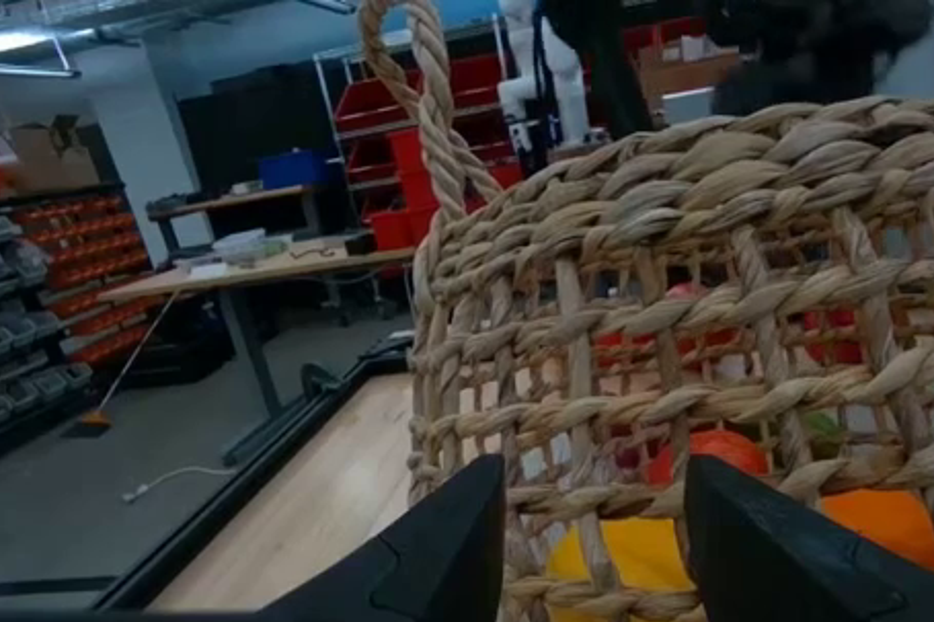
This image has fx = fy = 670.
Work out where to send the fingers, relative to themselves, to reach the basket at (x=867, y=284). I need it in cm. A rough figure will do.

5 centimeters to the right, 3 centimeters up and 3 centimeters forward

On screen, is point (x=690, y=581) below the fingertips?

yes

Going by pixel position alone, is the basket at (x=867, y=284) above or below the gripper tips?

above

